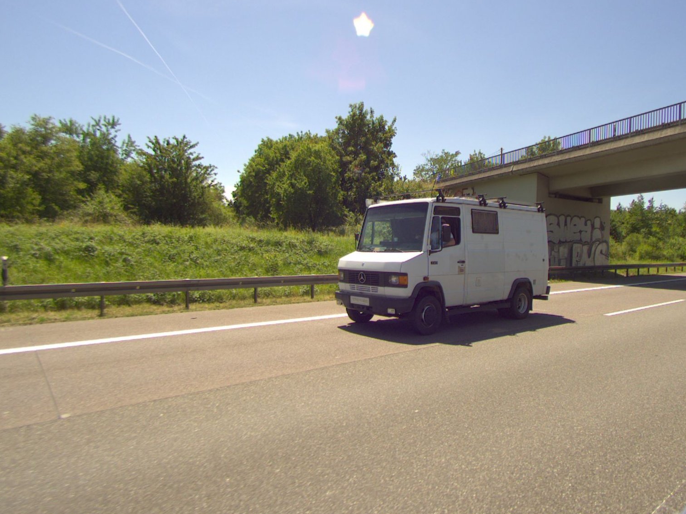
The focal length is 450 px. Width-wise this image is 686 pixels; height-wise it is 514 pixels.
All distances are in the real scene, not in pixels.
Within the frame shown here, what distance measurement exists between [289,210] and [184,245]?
54.7 feet

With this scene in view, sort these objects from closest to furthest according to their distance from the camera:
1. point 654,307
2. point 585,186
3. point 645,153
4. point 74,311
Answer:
point 74,311 < point 654,307 < point 645,153 < point 585,186

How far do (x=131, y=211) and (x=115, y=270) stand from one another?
17822 mm

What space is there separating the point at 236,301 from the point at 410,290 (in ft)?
21.1

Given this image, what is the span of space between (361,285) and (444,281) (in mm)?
1759

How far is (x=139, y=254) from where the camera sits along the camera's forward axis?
588 inches

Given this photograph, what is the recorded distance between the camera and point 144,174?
104 ft

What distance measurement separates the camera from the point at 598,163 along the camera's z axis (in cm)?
2516

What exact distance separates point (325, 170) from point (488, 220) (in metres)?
23.7

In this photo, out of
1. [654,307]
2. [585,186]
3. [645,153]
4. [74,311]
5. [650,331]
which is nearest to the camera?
[650,331]

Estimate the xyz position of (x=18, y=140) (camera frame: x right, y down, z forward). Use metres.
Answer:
(-17.82, -6.22, 25.70)

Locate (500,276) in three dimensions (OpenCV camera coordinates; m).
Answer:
(3.38, 0.40, 9.53)

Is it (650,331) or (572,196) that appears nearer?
(650,331)

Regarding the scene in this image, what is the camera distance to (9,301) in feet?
37.7

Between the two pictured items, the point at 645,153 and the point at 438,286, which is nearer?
the point at 438,286

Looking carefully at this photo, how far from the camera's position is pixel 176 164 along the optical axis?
30.2 m

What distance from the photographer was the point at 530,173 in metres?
28.6

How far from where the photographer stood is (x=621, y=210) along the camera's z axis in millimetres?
74909

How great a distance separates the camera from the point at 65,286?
10366 millimetres

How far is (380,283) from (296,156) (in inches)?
957

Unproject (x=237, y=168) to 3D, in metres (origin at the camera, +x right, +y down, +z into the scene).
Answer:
(-14.08, -11.41, 61.25)

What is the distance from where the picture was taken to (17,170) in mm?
25655
